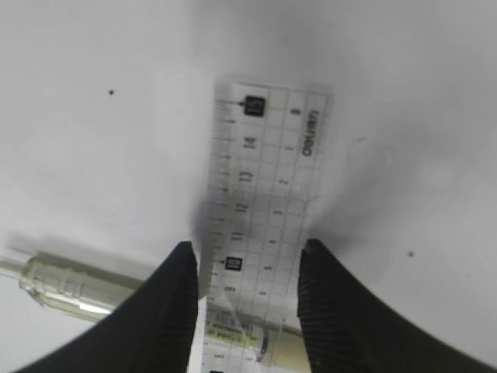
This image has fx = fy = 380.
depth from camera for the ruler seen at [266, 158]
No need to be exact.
10 cm
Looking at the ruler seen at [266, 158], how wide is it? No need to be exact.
3 cm
